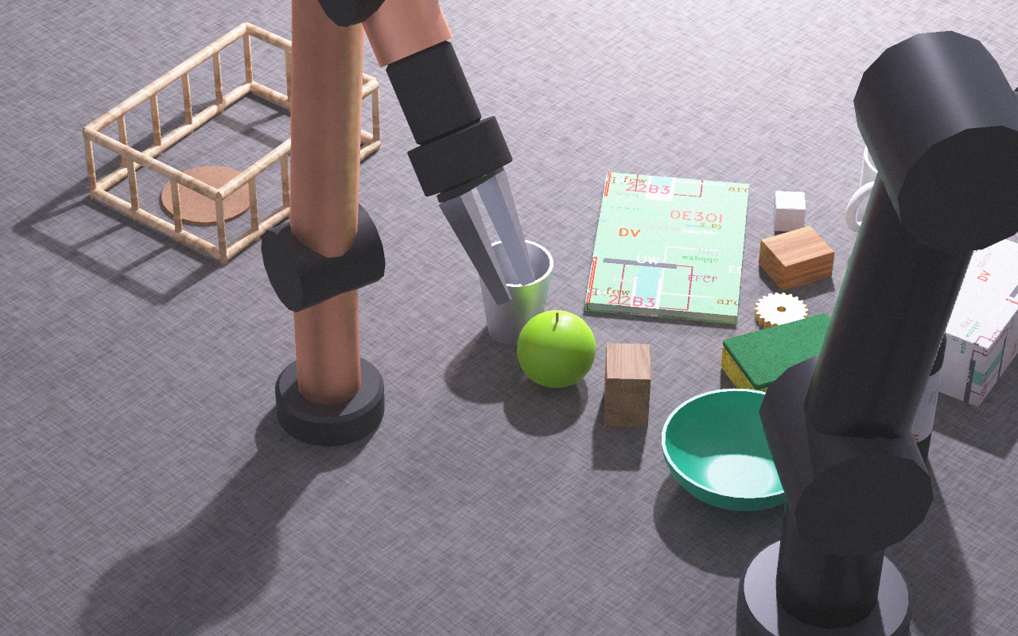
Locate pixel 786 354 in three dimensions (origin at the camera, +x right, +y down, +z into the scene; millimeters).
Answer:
(252, 33, 2214)

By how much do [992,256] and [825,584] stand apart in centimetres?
48.2

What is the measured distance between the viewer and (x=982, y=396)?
2209mm

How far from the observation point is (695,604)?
79.44 inches

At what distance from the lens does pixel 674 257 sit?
2.358m

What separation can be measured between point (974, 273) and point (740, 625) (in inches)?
18.04

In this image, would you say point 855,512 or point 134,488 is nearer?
point 855,512

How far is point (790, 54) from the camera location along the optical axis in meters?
2.650

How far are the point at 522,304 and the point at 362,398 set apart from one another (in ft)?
0.590

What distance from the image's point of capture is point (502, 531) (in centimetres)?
208.1

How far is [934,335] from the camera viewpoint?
69.74 inches

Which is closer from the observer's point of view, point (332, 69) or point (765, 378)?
point (332, 69)

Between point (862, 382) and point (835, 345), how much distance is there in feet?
0.112

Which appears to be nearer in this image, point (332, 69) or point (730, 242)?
point (332, 69)

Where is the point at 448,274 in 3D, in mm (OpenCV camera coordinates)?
(-58, -42, 2350)

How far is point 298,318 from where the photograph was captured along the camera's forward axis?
2.103 m

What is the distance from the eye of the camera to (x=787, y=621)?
195.7 centimetres

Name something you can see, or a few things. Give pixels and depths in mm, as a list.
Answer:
- block (796,257): 2327 mm
- book (669,248): 2368 mm
